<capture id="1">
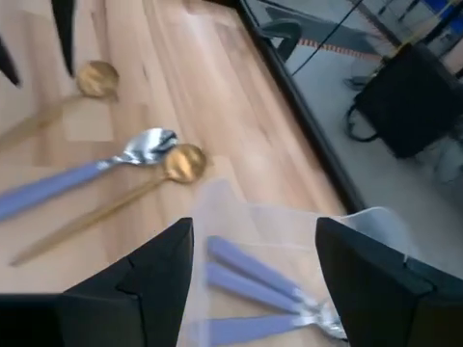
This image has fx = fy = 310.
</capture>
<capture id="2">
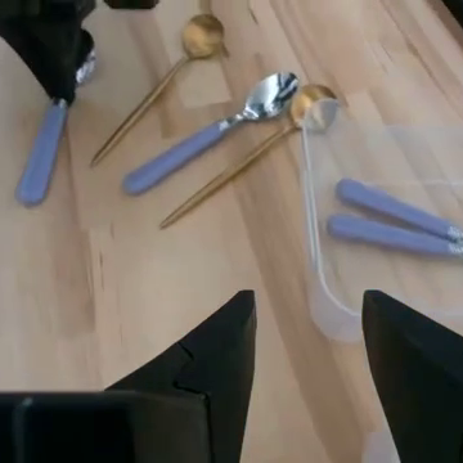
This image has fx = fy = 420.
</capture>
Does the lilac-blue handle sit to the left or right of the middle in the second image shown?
right

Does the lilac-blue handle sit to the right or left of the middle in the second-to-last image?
left

